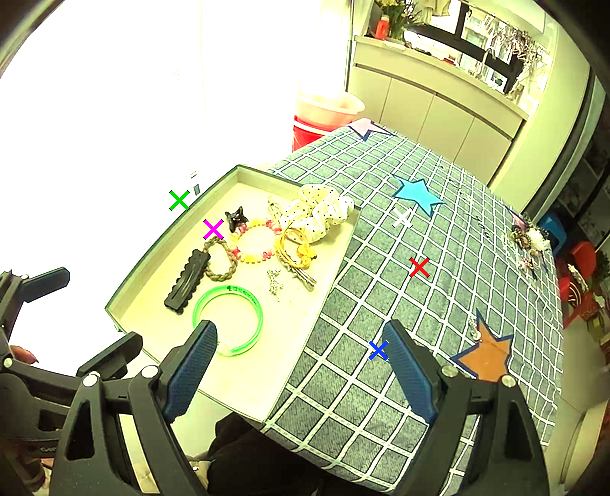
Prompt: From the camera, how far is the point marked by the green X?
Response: Looks like 687 millimeters.

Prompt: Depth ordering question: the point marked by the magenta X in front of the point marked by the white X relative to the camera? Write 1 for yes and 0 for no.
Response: 1

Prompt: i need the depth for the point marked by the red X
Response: The camera is 312 millimeters from the point marked by the red X.

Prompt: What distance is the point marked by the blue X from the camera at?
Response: Approximately 240 millimeters.

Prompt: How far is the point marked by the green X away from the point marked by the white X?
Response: approx 665 millimeters

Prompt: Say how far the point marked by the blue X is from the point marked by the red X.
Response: They're about 145 millimeters apart.

